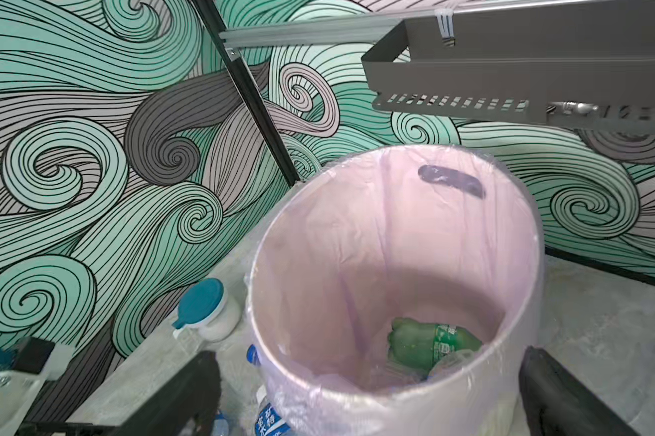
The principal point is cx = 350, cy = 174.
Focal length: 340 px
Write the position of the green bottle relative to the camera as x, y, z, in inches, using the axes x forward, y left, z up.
(18.6, -2.8, -8.6)
